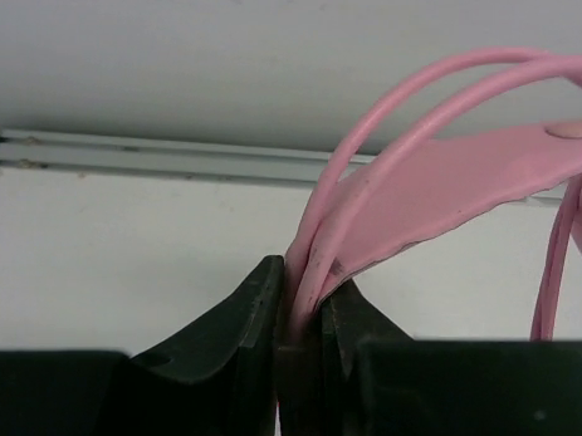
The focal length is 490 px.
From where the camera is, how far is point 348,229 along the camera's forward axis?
0.395 ft

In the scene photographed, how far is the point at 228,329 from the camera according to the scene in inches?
3.56

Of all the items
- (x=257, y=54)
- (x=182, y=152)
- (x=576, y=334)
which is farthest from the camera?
(x=182, y=152)

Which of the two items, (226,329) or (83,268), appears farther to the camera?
(83,268)

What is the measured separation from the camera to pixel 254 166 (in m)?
0.594

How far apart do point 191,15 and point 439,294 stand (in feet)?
1.236

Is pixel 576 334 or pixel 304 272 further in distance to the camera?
pixel 576 334

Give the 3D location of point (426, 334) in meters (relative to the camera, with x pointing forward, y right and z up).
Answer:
(0.517, 0.145, -0.125)

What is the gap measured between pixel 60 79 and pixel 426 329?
47.2 cm

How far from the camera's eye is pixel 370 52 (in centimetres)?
46.4

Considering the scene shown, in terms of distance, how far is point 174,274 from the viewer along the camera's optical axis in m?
0.534

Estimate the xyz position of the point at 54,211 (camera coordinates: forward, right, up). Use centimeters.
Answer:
(55.5, -26.0, 0.7)

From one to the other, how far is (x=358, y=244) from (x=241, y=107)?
18.36 inches

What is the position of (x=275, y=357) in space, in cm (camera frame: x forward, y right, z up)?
(11.0, -0.3, -3.1)

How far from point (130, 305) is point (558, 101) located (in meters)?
0.522

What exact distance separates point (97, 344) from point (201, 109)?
27.5 centimetres

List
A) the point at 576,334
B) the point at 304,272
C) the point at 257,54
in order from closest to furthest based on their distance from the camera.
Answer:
the point at 304,272 < the point at 257,54 < the point at 576,334

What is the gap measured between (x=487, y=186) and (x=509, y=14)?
360mm

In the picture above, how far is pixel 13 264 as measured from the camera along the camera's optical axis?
53.4 cm

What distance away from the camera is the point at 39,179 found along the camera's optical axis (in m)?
0.569

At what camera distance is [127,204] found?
56.1 cm

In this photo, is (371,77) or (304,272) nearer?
(304,272)

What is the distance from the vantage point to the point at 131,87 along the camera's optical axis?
1.762ft
